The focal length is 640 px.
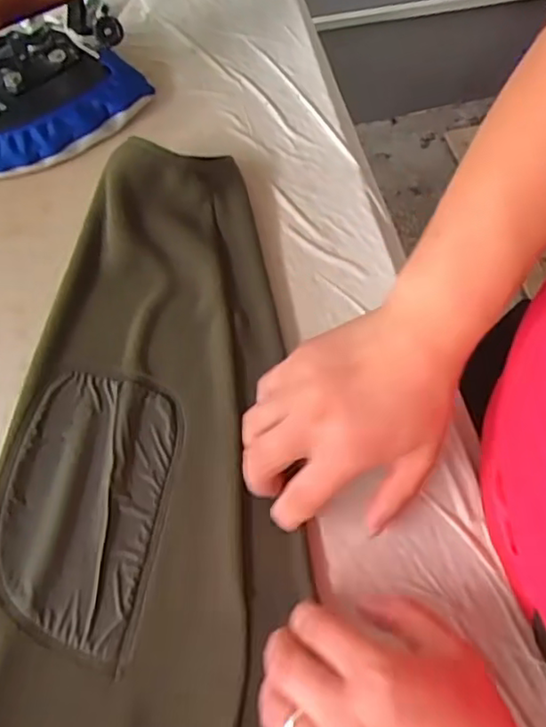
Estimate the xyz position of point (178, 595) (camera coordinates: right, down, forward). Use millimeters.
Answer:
(-57, 139, 406)

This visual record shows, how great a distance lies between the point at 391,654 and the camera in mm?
332

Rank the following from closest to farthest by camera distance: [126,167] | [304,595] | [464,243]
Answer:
[464,243] → [304,595] → [126,167]

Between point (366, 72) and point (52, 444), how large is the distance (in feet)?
4.409

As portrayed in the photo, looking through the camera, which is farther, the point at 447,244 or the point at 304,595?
the point at 304,595

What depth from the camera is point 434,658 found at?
0.347 m

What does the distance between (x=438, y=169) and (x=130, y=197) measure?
4.433 ft

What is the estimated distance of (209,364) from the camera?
0.462 m

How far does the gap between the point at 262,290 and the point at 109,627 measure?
24.7 centimetres

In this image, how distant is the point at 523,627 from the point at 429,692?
11.6 centimetres

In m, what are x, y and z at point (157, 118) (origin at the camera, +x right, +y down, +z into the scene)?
(-0.102, -0.217, 0.547)

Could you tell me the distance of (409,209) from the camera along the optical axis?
1.602 metres

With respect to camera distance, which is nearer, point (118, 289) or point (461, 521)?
point (461, 521)

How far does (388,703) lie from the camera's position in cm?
31.9

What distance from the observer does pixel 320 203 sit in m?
0.530

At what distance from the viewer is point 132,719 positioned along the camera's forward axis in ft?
1.253

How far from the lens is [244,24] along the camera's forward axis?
60.6cm

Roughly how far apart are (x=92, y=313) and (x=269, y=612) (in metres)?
0.239

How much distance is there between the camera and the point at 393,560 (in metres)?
0.423

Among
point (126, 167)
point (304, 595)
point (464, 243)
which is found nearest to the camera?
point (464, 243)

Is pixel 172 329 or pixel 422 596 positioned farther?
pixel 172 329

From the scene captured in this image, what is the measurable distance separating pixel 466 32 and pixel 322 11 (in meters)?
0.408

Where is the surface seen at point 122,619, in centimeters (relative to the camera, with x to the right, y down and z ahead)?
(-9.0, 15.0, 40.0)
